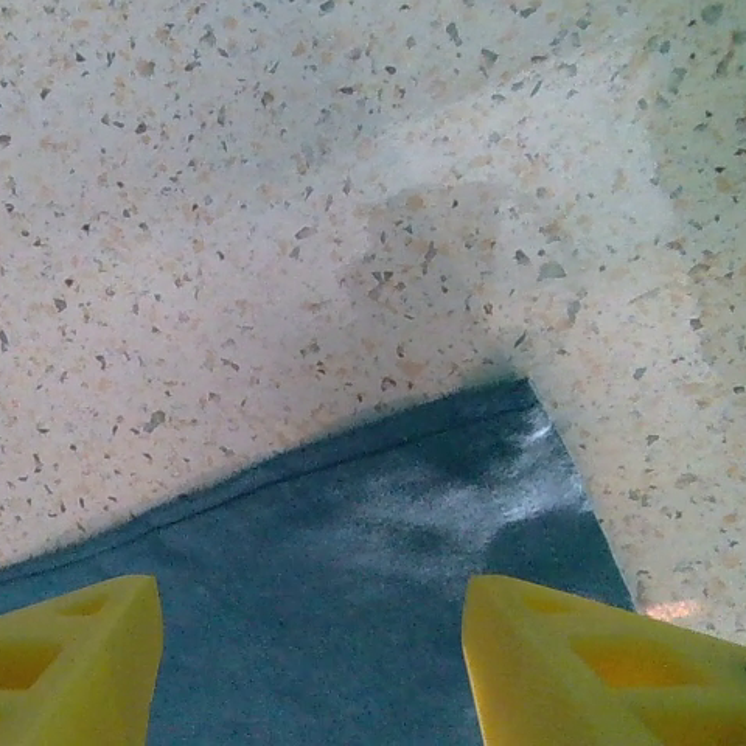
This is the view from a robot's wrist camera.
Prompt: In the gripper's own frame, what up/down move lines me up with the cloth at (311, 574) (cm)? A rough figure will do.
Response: down: 4 centimetres

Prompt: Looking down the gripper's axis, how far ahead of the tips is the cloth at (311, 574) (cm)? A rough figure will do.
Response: 5 centimetres

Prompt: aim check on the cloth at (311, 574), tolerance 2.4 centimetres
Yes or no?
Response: no

